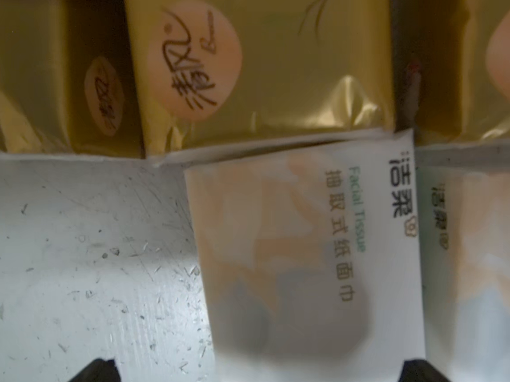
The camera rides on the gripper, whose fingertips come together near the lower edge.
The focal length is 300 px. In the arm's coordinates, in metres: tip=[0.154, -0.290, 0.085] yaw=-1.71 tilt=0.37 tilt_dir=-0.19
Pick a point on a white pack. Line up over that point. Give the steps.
White pack: at (300, 272)
Going straight down, the gripper lands at: (258, 335)
Error right in the picture ≈ 0.016 m
Error up in the picture ≈ 0.024 m
Picture right, in the arm's axes = (cos(yaw), sin(yaw)) = (cos(-1.71), sin(-1.71)) = (-0.139, -0.990)
Picture up, in the arm's axes = (-sin(yaw), cos(yaw)) = (0.990, -0.139)
Move = error right × picture right + error up × picture up = 0.016 × (-0.139, -0.990) + 0.024 × (0.990, -0.139) = (0.022, -0.019) m
New position = tip + move = (0.154, -0.290) + (0.022, -0.019) = (0.176, -0.309) m
Distance to move = √(0.022² + (-0.019)²) = 0.029 m
Lined up already (within 0.02 m)? 0.029 ≥ 0.02, so no
